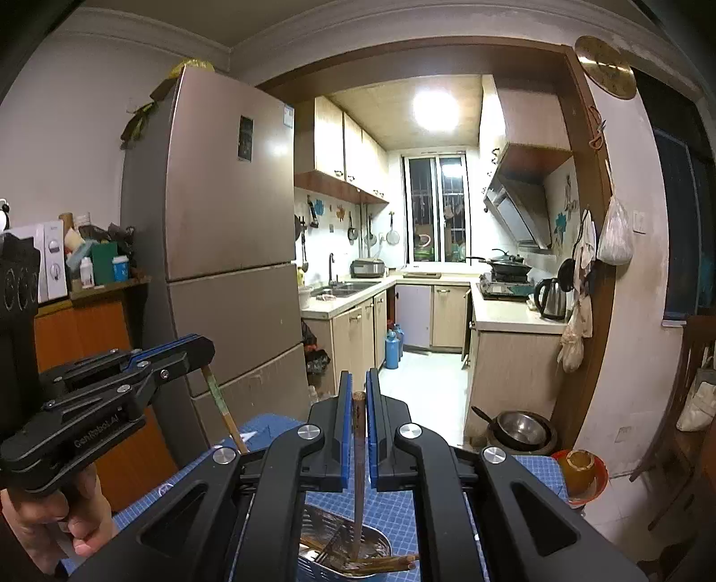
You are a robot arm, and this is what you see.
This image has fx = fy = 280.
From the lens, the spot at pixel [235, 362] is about 84 cm away.
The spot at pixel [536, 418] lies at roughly 114 cm from the camera.
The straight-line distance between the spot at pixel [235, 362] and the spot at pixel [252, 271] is 31 cm.
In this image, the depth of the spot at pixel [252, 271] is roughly 89 cm.
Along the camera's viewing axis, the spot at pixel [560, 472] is 38 cm out.
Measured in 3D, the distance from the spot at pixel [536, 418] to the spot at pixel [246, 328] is 144 cm.
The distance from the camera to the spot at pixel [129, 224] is 77 cm.
